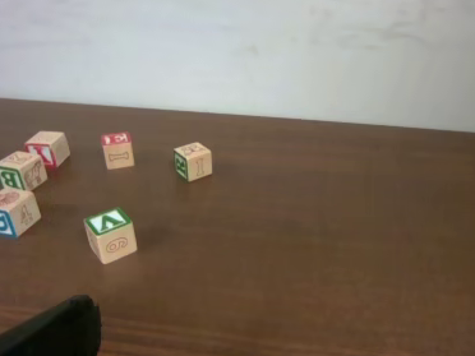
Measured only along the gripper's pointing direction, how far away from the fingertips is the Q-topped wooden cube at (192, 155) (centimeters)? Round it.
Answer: 34 centimeters
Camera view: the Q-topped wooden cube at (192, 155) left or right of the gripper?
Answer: Left
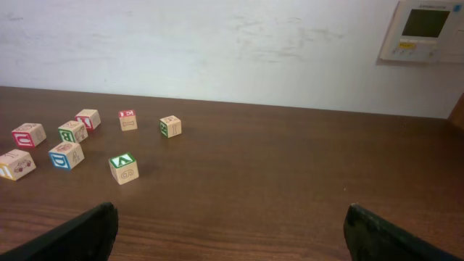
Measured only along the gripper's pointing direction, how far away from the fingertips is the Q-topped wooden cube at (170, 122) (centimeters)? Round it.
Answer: 34 centimeters
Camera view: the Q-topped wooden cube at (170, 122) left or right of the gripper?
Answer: Left
